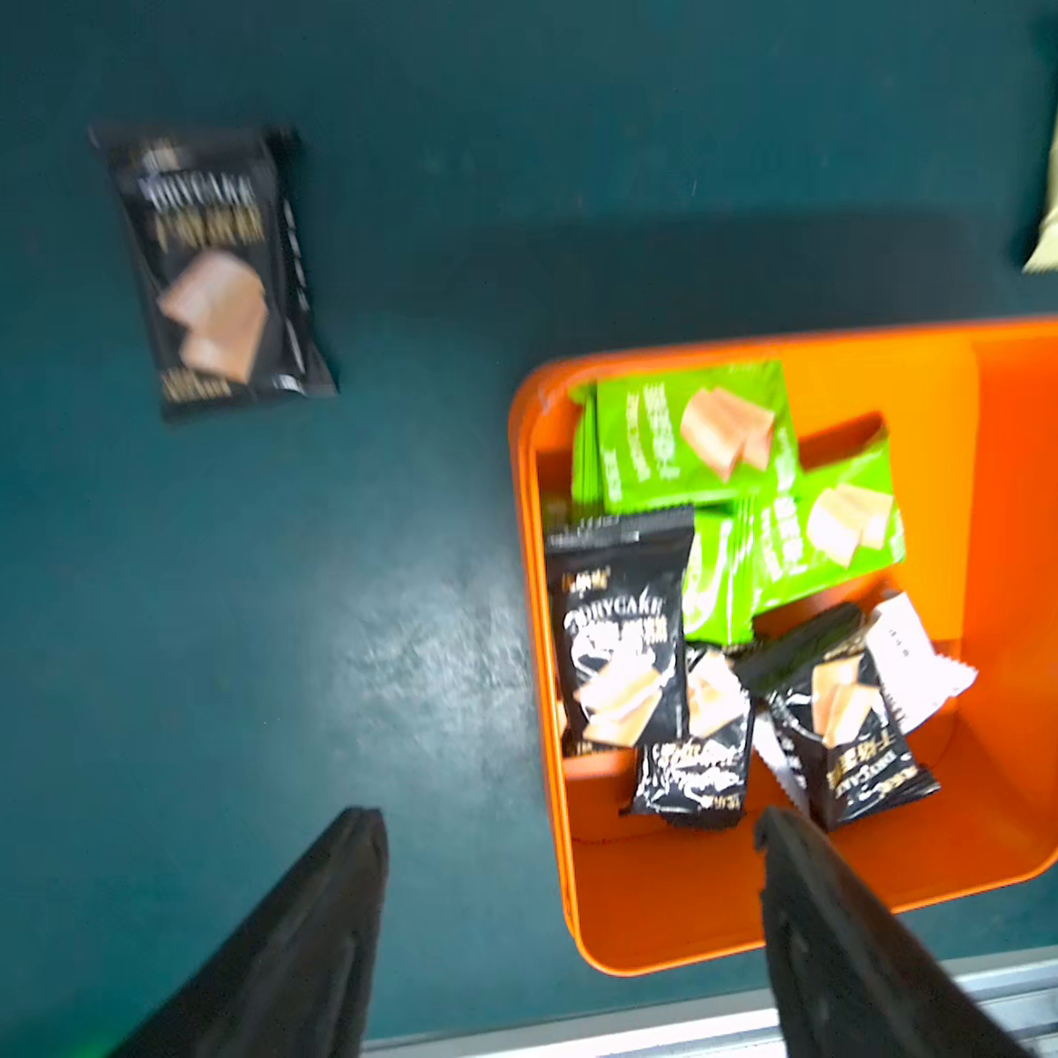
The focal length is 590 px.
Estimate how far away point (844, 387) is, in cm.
21.6
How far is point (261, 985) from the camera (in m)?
0.060
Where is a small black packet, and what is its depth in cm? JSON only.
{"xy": [690, 777], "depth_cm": 22.1}
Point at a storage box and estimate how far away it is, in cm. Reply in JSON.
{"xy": [1002, 406], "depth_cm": 21.8}
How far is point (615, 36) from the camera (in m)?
0.183
